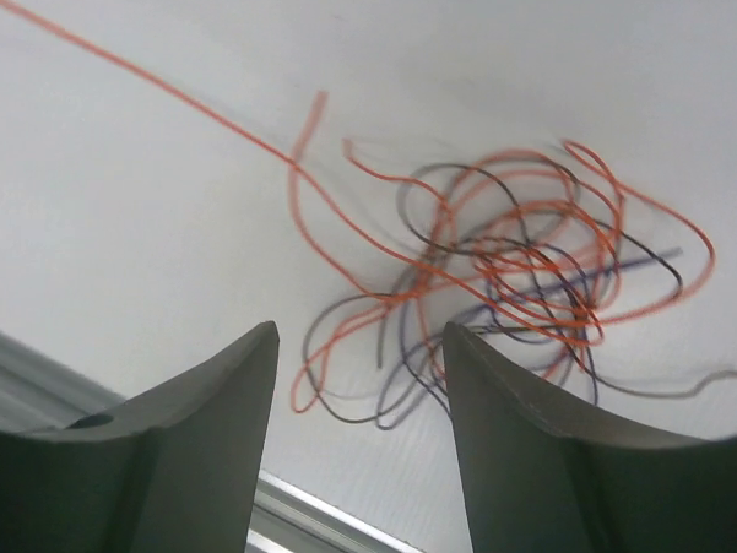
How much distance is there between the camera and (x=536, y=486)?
2.79 inches

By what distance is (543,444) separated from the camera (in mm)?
68

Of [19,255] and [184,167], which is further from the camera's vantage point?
[19,255]

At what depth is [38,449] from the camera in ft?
0.136

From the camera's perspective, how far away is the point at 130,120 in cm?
29.7

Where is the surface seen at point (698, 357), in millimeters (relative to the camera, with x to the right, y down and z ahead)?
(173, 42, 250)

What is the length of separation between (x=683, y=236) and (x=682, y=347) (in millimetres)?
58

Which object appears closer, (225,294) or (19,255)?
(225,294)

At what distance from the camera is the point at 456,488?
0.904ft

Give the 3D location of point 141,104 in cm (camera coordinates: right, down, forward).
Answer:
(-14.1, -10.7, 29.5)

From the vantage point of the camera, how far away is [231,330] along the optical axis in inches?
11.53

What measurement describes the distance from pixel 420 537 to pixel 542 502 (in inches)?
9.68

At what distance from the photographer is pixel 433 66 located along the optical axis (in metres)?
0.265

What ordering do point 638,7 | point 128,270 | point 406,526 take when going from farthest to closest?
point 128,270 → point 406,526 → point 638,7

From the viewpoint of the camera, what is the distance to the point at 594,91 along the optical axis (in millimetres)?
253

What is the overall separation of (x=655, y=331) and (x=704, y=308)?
0.026 m

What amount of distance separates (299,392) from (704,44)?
28.5 centimetres

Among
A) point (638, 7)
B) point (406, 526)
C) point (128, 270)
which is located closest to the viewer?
point (638, 7)

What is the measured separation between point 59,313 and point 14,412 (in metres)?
0.081

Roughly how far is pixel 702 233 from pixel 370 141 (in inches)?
7.12

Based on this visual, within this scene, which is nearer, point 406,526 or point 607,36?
point 607,36

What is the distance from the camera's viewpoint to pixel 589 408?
0.084 meters

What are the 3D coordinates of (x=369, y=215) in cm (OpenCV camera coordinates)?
(0.1, -3.5, 27.5)
